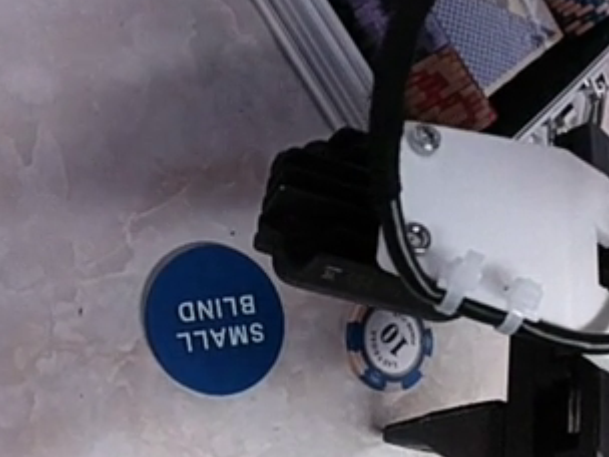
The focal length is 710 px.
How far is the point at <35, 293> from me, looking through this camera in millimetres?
200 millimetres

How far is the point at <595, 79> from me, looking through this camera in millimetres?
333 millimetres

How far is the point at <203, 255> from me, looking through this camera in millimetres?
230 millimetres

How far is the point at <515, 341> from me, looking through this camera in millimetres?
181 millimetres

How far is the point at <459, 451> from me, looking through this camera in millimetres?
196 millimetres

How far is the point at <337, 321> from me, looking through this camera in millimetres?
256 millimetres

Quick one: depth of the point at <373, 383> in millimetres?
257 millimetres

